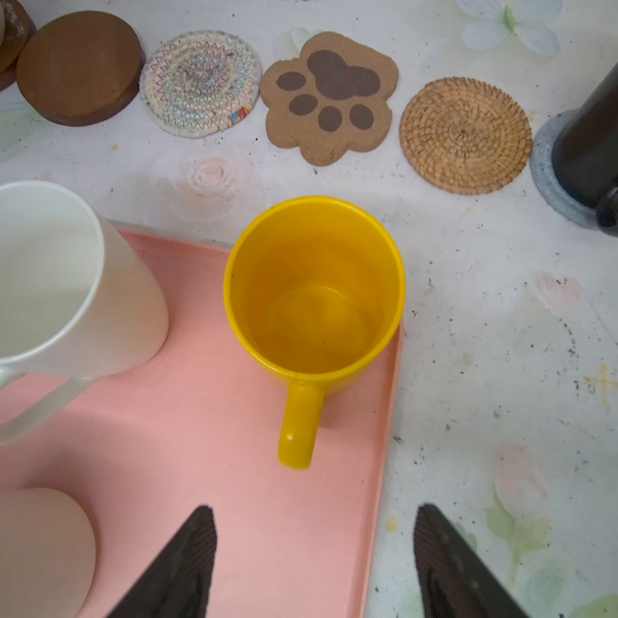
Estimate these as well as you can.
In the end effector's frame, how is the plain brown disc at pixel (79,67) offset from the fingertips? 20.0 cm left, then 14.1 cm up, then 30.5 cm forward
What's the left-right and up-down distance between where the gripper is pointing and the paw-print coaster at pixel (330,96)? 1.8 cm right, then 12.0 cm up
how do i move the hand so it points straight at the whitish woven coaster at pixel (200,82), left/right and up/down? 9.5 cm left, then 13.0 cm up
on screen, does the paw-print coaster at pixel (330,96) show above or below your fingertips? above
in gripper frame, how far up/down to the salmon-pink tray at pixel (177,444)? 8.2 cm down
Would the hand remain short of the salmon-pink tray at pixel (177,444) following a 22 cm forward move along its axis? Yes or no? no
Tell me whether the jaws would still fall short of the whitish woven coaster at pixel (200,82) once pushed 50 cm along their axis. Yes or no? no
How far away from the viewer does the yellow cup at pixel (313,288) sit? about 24.5 cm
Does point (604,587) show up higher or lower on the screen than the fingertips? lower
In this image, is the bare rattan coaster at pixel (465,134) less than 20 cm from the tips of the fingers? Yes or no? no
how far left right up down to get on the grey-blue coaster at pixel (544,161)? 18.8 cm right, then 7.4 cm up
